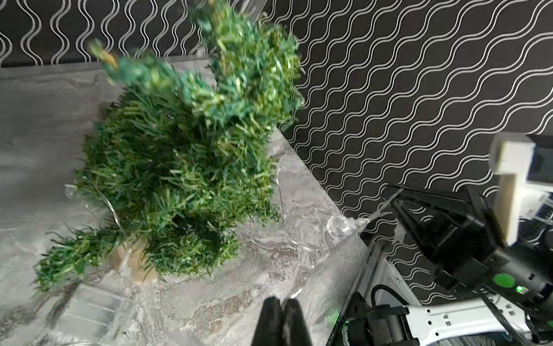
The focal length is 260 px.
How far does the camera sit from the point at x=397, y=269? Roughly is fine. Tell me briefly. About 791 mm.
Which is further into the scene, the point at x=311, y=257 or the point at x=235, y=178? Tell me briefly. the point at x=311, y=257
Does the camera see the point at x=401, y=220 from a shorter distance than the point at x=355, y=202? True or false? true
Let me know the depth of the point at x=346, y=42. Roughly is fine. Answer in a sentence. It's about 652 mm away.
